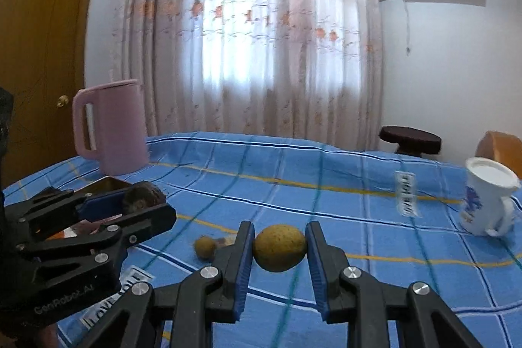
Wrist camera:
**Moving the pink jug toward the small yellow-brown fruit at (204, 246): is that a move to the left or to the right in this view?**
right

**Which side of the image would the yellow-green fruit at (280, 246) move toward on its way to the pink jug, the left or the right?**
left

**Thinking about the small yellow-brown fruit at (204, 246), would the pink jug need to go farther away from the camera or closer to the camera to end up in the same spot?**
closer

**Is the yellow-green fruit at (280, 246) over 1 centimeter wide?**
yep

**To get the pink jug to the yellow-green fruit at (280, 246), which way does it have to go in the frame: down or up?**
down

